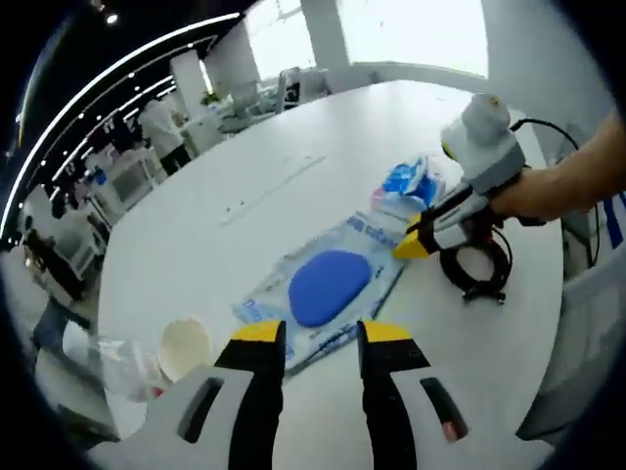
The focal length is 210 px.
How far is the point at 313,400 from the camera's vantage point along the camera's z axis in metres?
0.158

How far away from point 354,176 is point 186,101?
17.681 ft

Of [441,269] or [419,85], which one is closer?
[441,269]

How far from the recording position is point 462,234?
162 millimetres

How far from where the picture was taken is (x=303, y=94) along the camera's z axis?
1855mm

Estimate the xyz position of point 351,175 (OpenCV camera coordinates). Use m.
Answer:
(0.062, -0.118, 0.400)

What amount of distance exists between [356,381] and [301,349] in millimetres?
66

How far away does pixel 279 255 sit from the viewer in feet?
0.969

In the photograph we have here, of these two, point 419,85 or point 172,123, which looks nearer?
point 419,85

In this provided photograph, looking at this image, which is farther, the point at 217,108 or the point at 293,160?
the point at 217,108

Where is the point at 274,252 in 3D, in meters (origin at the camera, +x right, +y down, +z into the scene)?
(-0.068, 0.025, 0.302)

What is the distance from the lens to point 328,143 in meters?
0.531

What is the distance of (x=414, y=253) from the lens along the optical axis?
0.211 m

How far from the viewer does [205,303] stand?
0.258 meters

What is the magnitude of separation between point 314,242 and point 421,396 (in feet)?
0.785

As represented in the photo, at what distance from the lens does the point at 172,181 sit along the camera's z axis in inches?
25.12

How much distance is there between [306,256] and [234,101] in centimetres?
291.5

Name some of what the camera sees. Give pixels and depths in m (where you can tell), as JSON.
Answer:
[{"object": "round white table", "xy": [293, 157], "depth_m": 0.508}, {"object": "clear plastic bottle", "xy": [122, 362]}, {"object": "blue tissue pack", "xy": [411, 181], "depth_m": 0.282}, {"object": "white paper cup", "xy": [184, 345], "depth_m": 0.140}]
